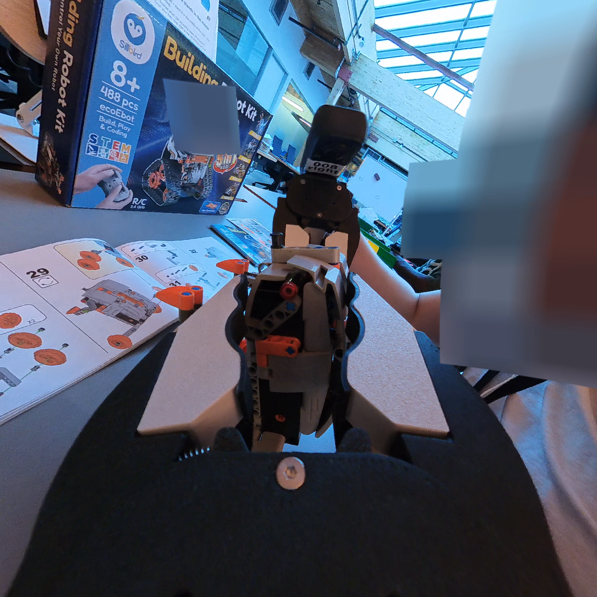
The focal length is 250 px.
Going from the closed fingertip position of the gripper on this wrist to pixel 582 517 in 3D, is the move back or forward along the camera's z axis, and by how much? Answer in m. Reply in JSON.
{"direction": "forward", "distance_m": 0.038}

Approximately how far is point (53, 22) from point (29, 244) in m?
0.21

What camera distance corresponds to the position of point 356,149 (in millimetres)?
211

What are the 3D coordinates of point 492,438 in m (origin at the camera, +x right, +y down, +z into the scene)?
(0.046, 0.033, 0.059)

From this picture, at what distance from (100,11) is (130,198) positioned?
0.19 meters

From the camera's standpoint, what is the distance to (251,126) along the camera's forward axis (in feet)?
1.50

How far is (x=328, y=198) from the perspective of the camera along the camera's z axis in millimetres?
270

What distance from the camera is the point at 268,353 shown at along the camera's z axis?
123 mm

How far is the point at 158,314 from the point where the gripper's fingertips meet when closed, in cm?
14.9

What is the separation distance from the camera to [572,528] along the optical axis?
0.19 meters

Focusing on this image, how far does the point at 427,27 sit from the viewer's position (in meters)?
4.95

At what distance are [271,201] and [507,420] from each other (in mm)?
1023

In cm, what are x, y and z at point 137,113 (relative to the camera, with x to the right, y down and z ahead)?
(-18.8, -21.6, 29.2)

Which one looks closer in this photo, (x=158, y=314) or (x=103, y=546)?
(x=103, y=546)

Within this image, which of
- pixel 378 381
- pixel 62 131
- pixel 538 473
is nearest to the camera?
pixel 378 381

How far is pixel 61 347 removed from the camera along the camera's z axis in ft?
0.56

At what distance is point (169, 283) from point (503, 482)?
30.2cm

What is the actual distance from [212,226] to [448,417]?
488 mm

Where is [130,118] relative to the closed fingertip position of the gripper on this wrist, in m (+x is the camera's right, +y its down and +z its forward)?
(-0.194, -0.193, 0.137)

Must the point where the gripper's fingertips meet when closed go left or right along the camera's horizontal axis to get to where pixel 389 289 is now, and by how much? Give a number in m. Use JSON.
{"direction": "right", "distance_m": 0.160}

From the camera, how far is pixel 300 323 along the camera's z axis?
0.12 m

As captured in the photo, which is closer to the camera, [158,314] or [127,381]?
[127,381]

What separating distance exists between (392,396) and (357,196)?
431.8 cm

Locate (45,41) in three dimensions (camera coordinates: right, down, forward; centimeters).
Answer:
(-26.7, -27.2, 26.4)

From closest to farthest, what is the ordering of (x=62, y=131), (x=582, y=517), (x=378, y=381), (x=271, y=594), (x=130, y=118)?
(x=271, y=594) → (x=378, y=381) → (x=582, y=517) → (x=62, y=131) → (x=130, y=118)

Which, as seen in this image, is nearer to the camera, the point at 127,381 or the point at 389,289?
the point at 127,381

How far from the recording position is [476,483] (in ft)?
0.17
